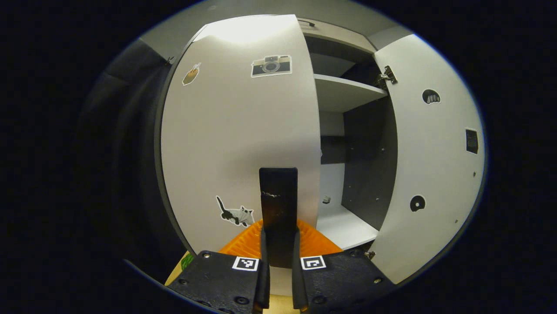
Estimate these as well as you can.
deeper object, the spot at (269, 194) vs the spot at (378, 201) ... the spot at (378, 201)
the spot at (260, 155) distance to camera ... 14.8 centimeters
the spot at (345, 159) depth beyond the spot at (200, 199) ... 34.3 centimeters
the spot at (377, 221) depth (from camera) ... 28.7 centimeters
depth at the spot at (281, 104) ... 13.8 centimeters
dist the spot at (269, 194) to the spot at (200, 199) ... 12.7 centimeters
